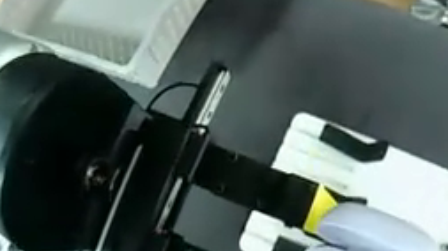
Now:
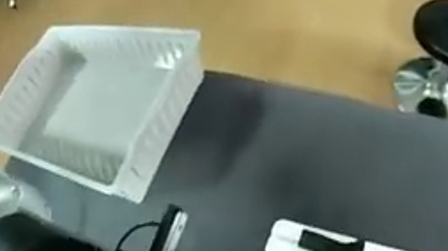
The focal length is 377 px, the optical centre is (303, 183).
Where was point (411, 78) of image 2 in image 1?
[429, 4]
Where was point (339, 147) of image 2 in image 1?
[367, 49]
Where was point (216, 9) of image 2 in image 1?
out of view
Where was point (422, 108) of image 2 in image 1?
[444, 29]
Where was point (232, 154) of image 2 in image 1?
[255, 45]
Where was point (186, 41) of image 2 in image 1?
out of view
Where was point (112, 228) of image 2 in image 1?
hidden
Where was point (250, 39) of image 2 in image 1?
out of view
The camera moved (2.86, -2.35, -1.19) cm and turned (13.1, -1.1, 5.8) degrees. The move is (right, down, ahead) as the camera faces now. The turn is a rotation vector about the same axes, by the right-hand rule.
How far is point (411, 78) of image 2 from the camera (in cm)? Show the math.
Match in image 1: (429, 4)
Lens distortion: too large to triangulate
Estimated depth: about 139.6 cm
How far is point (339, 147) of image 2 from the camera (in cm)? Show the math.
Match in image 1: (367, 49)
Lens distortion: too large to triangulate
Estimated depth: about 46.0 cm
